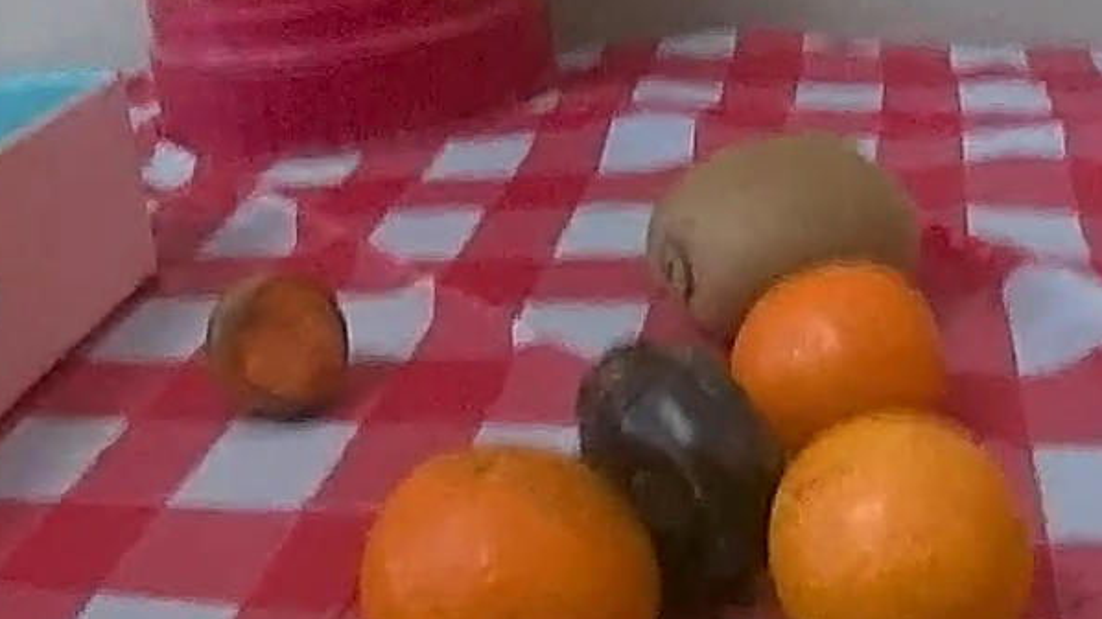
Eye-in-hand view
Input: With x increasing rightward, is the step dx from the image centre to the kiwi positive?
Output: Yes
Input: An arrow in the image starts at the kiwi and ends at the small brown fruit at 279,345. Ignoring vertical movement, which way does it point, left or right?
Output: Left
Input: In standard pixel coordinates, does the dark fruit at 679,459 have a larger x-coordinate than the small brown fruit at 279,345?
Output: Yes
